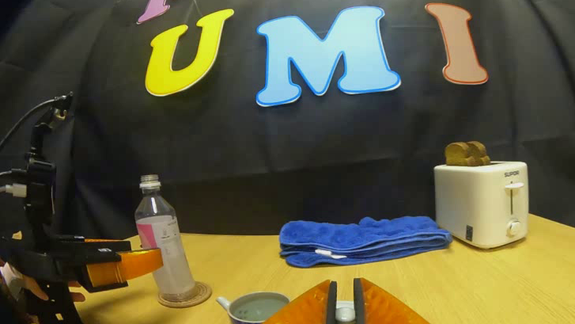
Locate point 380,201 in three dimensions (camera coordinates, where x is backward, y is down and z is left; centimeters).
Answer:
(-58.8, 11.2, -23.0)

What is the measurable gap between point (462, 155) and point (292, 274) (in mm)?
405

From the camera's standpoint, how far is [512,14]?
0.439m

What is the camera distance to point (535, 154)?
439mm

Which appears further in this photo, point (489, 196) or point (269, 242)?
point (269, 242)

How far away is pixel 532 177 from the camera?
442 millimetres

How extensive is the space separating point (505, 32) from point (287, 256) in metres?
0.971

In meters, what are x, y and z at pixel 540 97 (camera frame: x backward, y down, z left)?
(-0.416, -0.227, -0.686)

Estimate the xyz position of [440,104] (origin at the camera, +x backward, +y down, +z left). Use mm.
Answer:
(-552, -176, -386)

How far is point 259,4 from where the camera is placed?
722 millimetres

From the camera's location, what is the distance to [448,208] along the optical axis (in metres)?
0.433

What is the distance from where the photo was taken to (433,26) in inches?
22.02

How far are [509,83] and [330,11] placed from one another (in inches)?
23.74

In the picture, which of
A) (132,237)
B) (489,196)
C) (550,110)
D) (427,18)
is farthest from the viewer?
(132,237)

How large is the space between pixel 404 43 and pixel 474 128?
0.331 m

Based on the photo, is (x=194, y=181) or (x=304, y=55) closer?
(x=304, y=55)

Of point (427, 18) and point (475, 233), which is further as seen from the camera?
point (427, 18)

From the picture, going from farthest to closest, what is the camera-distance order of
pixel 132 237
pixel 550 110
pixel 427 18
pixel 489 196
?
pixel 132 237
pixel 427 18
pixel 550 110
pixel 489 196

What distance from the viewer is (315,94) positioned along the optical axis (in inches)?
24.97

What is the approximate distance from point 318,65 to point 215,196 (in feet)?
1.644

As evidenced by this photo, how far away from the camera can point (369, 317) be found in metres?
0.088

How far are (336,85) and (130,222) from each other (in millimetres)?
851

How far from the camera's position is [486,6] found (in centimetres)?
50.7
